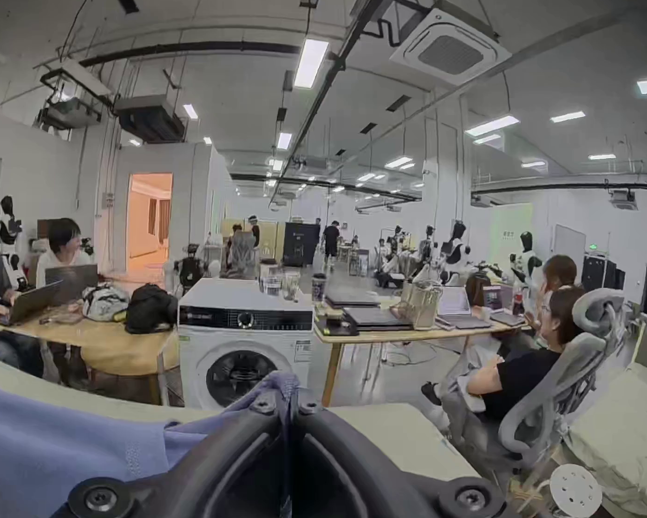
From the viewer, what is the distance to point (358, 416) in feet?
2.690

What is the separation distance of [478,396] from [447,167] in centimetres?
615.2

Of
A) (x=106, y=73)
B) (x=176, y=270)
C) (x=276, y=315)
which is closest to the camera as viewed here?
(x=276, y=315)

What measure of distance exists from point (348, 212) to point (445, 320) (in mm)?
6961

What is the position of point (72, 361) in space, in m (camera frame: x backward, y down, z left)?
(-1.052, 0.632, 1.568)

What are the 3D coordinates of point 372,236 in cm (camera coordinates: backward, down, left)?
(-777.8, -67.1, -145.3)

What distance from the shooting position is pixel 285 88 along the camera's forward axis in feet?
20.568

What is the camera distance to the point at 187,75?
195.55 inches

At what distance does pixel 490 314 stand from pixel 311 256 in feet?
20.936

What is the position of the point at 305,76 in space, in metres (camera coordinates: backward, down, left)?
(-3.226, -2.605, 0.166)

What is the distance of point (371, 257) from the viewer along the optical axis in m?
7.516

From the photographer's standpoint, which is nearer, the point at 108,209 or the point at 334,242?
the point at 108,209

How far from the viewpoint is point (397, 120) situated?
7521mm

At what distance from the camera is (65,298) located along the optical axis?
0.874 metres

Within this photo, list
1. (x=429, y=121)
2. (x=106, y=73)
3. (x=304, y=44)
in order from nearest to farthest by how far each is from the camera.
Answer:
1. (x=304, y=44)
2. (x=106, y=73)
3. (x=429, y=121)

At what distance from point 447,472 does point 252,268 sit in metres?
5.481

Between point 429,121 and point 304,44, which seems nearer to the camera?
point 304,44

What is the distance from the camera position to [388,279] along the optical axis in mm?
6266

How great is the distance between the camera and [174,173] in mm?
5091

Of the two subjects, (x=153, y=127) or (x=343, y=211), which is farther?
(x=343, y=211)

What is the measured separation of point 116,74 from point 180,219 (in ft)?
12.174

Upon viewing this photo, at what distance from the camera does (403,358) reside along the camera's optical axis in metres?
2.589

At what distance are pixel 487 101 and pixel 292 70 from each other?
4.885 m
